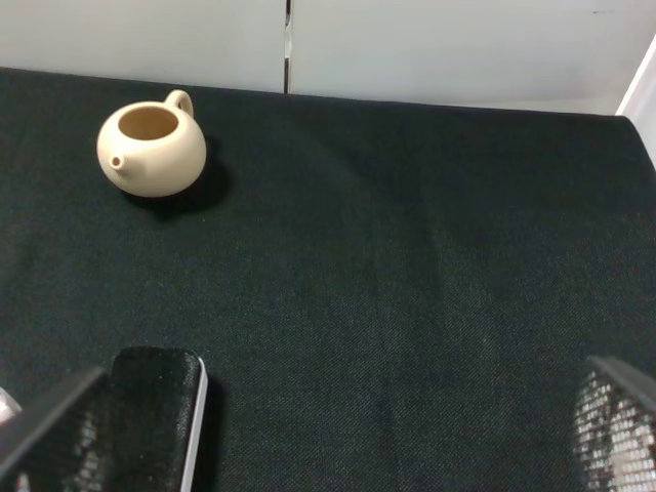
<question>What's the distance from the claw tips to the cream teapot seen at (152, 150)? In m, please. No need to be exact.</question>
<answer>0.40</answer>
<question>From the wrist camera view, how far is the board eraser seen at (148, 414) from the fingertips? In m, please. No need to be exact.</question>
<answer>0.28</answer>
